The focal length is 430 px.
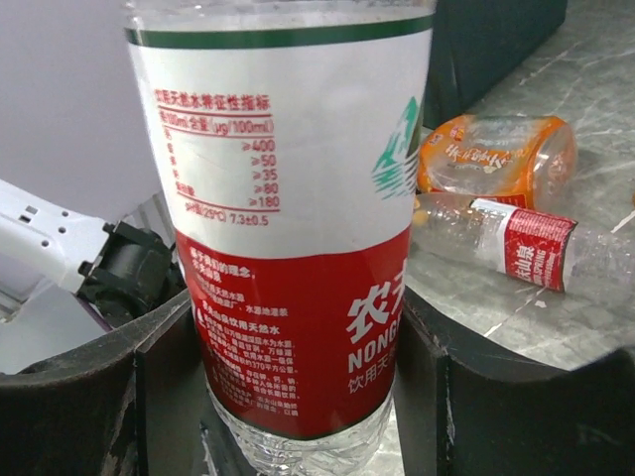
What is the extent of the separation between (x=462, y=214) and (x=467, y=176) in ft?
0.235

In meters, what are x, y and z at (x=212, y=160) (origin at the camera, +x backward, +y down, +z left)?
(-0.073, -0.013, 0.018)

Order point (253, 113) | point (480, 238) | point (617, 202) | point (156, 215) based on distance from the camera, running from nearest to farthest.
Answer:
1. point (253, 113)
2. point (480, 238)
3. point (617, 202)
4. point (156, 215)

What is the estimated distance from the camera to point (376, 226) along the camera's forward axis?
8.3 cm

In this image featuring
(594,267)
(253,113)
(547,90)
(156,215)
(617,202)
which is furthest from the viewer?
(156,215)

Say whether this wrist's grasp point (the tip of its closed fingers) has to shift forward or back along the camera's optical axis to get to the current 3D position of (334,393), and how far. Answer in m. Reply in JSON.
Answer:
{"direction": "back", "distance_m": 0.050}

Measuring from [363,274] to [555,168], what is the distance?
38.4 cm

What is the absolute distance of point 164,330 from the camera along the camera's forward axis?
3.71 inches

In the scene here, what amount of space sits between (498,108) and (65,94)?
1.878 feet

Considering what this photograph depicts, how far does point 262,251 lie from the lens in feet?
0.263

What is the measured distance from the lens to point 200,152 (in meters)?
0.073

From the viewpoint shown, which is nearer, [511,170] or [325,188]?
[325,188]

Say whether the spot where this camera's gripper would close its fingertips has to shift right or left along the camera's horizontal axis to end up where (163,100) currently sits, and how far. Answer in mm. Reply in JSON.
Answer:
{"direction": "left", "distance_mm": 21}

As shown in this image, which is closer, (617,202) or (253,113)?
(253,113)

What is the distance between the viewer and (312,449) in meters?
0.108

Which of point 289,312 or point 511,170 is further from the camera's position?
point 511,170

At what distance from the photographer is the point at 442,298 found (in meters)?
0.411

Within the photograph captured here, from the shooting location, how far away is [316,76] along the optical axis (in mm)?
65

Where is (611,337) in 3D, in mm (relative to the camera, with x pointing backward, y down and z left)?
(-333, 78, -231)

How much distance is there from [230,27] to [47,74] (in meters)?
0.627

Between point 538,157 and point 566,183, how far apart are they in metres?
0.063

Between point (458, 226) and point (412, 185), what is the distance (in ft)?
1.021

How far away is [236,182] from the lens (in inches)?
2.92

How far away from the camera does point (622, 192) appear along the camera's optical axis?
0.406 metres

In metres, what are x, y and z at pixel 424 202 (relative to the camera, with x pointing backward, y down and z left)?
(-0.420, -0.034, -0.104)

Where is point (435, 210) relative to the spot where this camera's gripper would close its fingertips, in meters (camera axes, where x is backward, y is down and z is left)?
(-0.253, -0.044, -0.115)

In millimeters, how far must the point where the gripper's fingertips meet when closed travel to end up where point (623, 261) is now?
283
